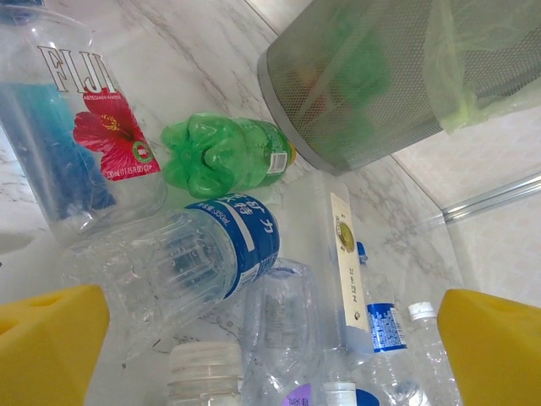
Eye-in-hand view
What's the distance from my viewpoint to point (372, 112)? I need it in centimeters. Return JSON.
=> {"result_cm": 34.1}
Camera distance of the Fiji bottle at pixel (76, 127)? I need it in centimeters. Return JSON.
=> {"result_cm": 16.0}
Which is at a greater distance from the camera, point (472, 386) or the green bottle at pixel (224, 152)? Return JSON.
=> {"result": "green bottle at pixel (224, 152)"}
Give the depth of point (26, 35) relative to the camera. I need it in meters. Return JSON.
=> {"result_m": 0.163}
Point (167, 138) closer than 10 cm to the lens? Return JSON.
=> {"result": false}
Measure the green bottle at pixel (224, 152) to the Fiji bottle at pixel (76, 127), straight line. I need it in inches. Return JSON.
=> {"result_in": 3.5}
